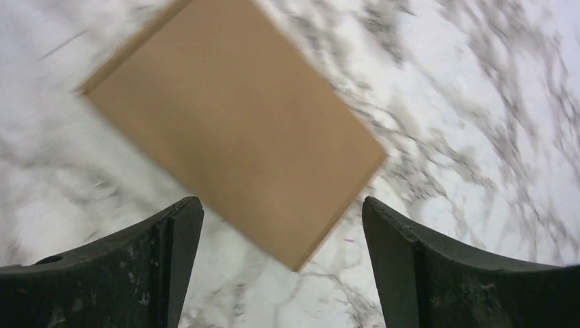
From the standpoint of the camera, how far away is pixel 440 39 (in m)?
0.314

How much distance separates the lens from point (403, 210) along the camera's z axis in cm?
31.3

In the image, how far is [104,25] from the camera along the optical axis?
209 mm

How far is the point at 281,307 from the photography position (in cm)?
27.2

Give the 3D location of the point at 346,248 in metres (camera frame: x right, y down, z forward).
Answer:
(0.054, 0.081, 0.292)

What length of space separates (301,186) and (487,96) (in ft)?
0.876

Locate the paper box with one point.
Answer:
[232,129]

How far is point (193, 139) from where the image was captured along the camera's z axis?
209mm

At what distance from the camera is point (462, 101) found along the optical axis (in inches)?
13.05

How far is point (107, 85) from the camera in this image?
7.55 inches

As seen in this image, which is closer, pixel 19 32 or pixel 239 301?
pixel 19 32

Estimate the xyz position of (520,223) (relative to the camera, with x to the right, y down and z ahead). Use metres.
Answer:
(0.298, 0.075, 0.382)

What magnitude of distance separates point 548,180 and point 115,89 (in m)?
0.509

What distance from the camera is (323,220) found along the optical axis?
242 mm

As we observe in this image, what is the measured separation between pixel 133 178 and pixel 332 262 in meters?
0.190

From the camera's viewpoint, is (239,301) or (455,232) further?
(455,232)

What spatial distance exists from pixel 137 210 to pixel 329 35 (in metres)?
0.220

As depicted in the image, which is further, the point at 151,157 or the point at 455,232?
the point at 455,232
